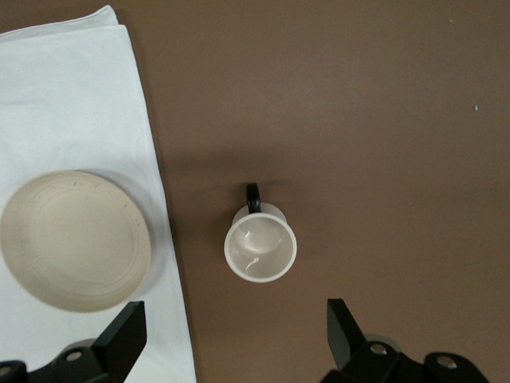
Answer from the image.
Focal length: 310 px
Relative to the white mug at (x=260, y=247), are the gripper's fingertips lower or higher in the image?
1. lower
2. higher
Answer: 1.
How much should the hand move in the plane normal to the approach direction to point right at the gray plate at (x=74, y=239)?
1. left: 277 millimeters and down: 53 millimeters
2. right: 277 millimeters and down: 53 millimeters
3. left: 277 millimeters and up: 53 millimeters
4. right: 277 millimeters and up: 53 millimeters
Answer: 1.
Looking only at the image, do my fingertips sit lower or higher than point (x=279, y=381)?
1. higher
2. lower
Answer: 1.
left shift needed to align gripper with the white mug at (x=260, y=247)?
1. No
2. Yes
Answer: 1.
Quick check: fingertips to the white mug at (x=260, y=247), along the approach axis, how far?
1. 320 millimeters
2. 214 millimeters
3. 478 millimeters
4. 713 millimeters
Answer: 1.
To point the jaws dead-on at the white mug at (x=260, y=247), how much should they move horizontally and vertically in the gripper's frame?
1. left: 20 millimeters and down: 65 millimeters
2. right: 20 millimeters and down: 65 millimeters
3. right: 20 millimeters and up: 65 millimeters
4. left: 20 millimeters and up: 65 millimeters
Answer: 2.
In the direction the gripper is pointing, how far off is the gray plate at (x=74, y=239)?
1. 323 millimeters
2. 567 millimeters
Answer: 1.
